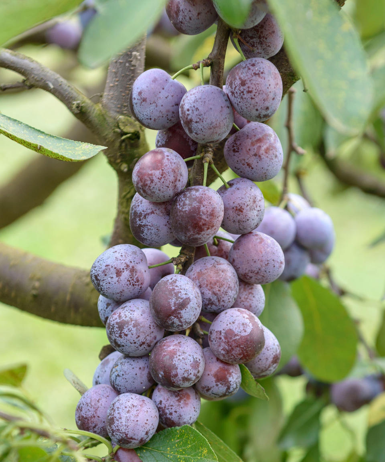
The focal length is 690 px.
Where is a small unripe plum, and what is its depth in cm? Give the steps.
Pixel: (120, 272)
Edge pixels: (93, 284), (146, 261)
Size in the image = √((146 − 93)² + (284 − 261)²) = 58 px
True size ≈ 3.1 cm
Depth = focal length × true size ÷ size in the image = 690 × 3.1 ÷ 58 = 36.9 cm
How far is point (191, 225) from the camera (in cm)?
35.3
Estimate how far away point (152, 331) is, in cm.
36.6
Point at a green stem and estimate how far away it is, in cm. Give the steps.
Pixel: (91, 436)
Edge pixels: (64, 428), (112, 445)
Size in the image = √((112 − 64)² + (445 − 428)²) = 51 px
True size ≈ 2.6 cm
Depth = focal length × true size ÷ size in the image = 690 × 2.6 ÷ 51 = 35.2 cm
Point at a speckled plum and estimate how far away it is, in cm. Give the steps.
Pixel: (254, 88)
Edge pixels: (250, 58), (260, 121)
Size in the image = √((260 − 250)² + (121 − 58)²) = 64 px
True size ≈ 3.2 cm
Depth = focal length × true size ÷ size in the image = 690 × 3.2 ÷ 64 = 34.5 cm
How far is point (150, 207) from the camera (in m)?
0.375
